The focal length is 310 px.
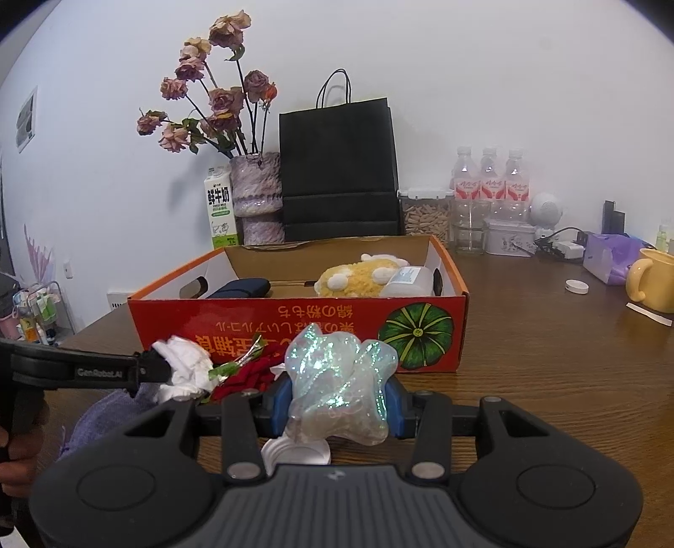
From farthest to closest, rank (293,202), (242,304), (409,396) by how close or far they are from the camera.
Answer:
(293,202), (242,304), (409,396)

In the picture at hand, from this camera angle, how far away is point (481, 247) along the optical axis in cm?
58.4

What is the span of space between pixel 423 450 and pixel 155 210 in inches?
44.60

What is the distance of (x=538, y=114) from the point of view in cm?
53.6

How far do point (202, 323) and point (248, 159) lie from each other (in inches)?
20.65

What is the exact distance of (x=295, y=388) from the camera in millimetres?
127

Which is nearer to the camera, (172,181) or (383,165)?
(383,165)

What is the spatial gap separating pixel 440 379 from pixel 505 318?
145 mm

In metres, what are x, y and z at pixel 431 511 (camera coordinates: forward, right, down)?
(0.044, 0.016, 0.036)

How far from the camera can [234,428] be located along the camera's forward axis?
73 millimetres

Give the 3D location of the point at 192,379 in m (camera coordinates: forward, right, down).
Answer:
(0.231, -0.118, 0.061)

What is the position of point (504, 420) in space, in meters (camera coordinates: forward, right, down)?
(0.078, 0.049, 0.034)

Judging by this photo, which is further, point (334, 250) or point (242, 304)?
point (334, 250)

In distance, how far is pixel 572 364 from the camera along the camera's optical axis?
233 millimetres

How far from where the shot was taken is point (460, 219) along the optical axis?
0.594 metres

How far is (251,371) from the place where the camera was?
0.214 meters

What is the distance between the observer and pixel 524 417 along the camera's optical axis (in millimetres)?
74

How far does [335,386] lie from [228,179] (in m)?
0.742

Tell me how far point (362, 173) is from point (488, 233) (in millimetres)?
291

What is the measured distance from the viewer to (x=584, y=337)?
0.268m

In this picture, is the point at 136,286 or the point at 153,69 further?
the point at 136,286

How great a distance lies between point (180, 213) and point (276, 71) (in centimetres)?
53.5

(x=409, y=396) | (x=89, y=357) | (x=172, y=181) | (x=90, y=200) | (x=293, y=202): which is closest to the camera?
(x=409, y=396)
